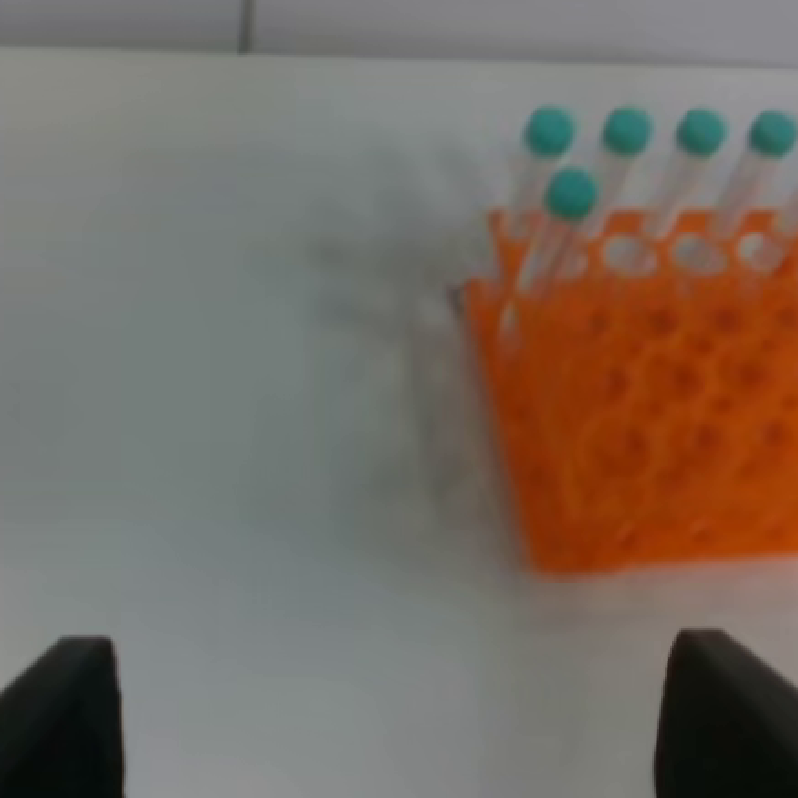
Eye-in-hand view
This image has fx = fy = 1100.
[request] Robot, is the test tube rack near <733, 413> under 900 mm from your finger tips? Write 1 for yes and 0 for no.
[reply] 1
